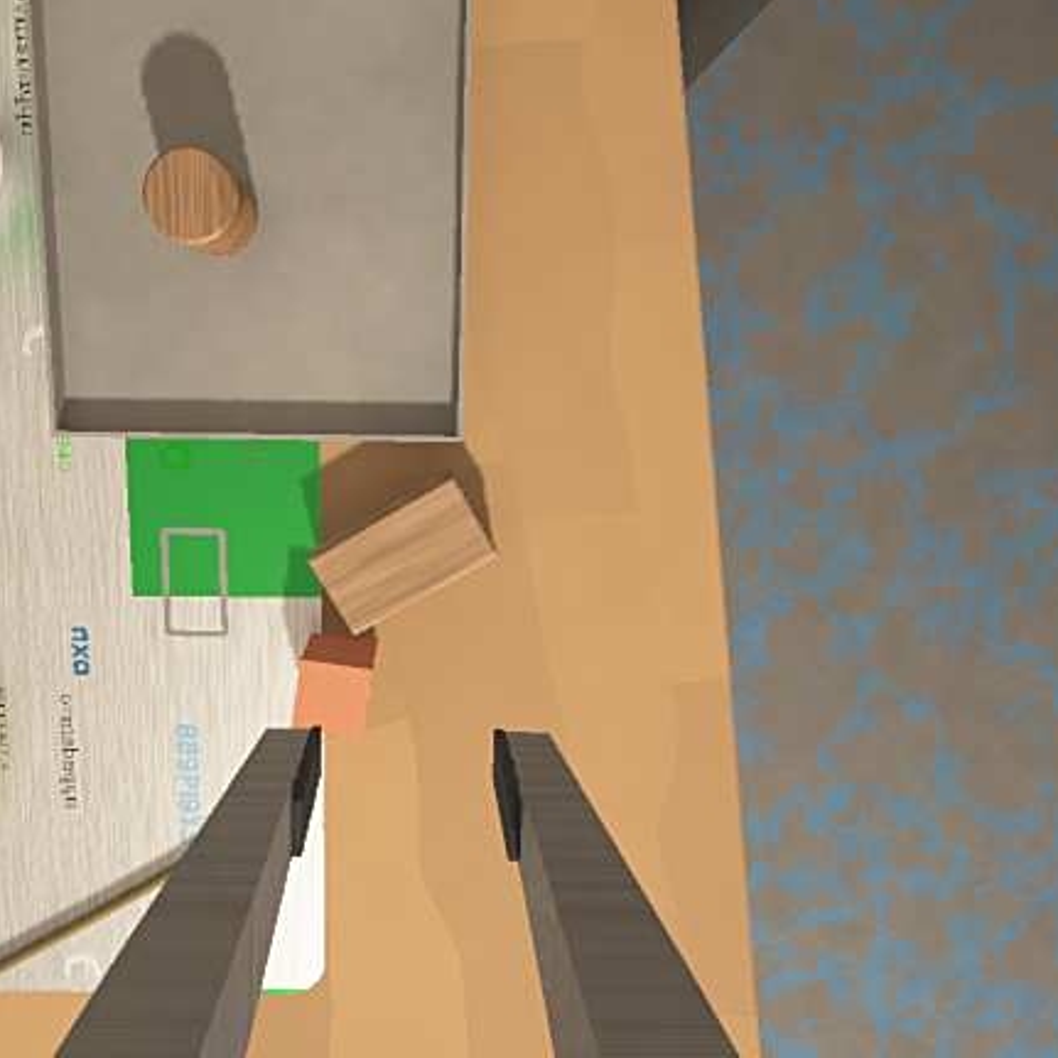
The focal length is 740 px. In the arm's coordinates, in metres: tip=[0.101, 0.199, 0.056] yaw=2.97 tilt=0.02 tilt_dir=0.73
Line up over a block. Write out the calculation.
Block: pixel (403, 553)
Spot straight below the gripper: (418, 541)
Error right in the image ≈ -0.005 m
Error up in the image ≈ -0.005 m
Image right, in the arm's axes = (cos(yaw), sin(yaw)) = (cos(2.97), sin(2.97)) = (-0.985, 0.171)
Image up, in the arm's axes = (-sin(yaw), cos(yaw)) = (-0.171, -0.985)
Move = error right × image right + error up × image up = -0.005 × (-0.985, 0.171) + (-0.005) × (-0.171, -0.985) = (0.006, 0.004) m
Target = tip + move = (0.101, 0.199) + (0.006, 0.004) = (0.107, 0.203) m
Length of the move = √(0.006² + 0.004²) = 0.007 m
Lined up to begin with (within 0.02 m)? 0.007 < 0.02, so yes
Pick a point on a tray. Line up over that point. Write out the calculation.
Tray: pixel (315, 121)
Spot straight below the gripper: (418, 541)
Error right in the image ≈ -0.040 m
Error up in the image ≈ 0.149 m
Image right, in the arm's axes = (cos(yaw), sin(yaw)) = (cos(2.97), sin(2.97)) = (-0.985, 0.171)
Image up, in the arm's axes = (-sin(yaw), cos(yaw)) = (-0.171, -0.985)
Move = error right × image right + error up × image up = -0.040 × (-0.985, 0.171) + 0.149 × (-0.171, -0.985) = (0.014, -0.154) m
Target = tip + move = (0.101, 0.199) + (0.014, -0.154) = (0.115, 0.045) m
Length of the move = √(0.014² + (-0.154)²) = 0.155 m
Lined up to begin with (within 0.02 m)? 0.155 ≥ 0.02, so no
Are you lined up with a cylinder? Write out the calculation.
Cylinder: pixel (200, 202)
Spot straight below the gripper: (418, 541)
Error right in the image ≈ -0.073 m
Error up in the image ≈ 0.114 m
Image right, in the arm's axes = (cos(yaw), sin(yaw)) = (cos(2.97), sin(2.97)) = (-0.985, 0.171)
Image up, in the arm's axes = (-sin(yaw), cos(yaw)) = (-0.171, -0.985)
Move = error right × image right + error up × image up = -0.073 × (-0.985, 0.171) + 0.114 × (-0.171, -0.985) = (0.052, -0.125) m
Target = tip + move = (0.101, 0.199) + (0.052, -0.125) = (0.153, 0.074) m
Length of the move = √(0.052² + (-0.125)²) = 0.135 m
Lined up (within 0.02 m)? 0.135 ≥ 0.02, so no
